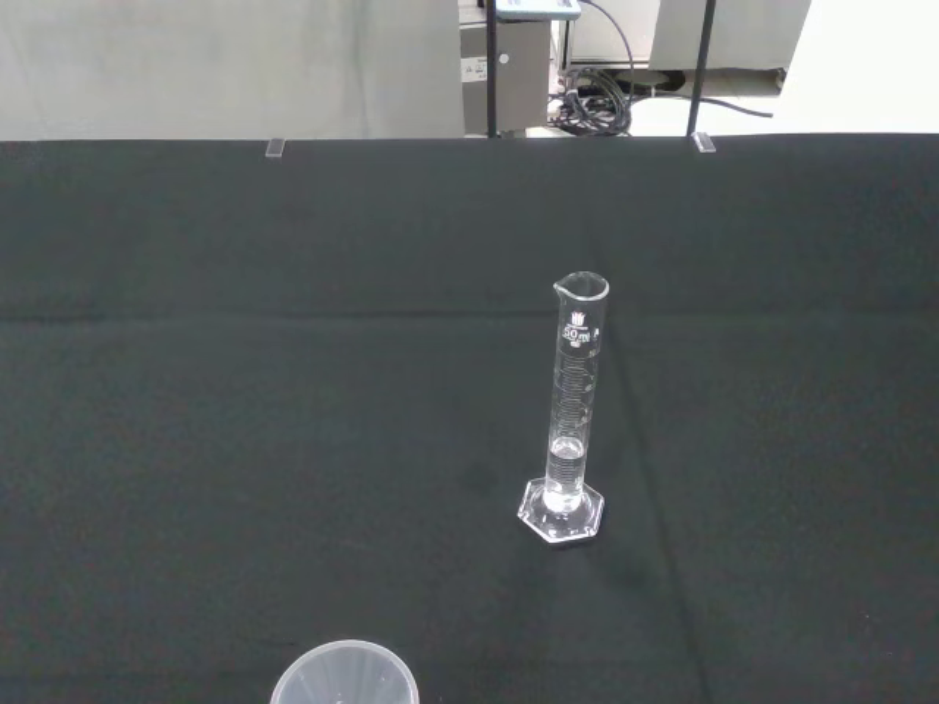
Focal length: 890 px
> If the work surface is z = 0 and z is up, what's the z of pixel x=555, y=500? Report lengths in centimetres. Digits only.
2.4
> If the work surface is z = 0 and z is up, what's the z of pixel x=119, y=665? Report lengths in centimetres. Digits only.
0.0
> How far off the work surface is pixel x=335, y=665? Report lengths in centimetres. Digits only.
12.8
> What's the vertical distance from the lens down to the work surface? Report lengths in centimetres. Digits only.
50.2
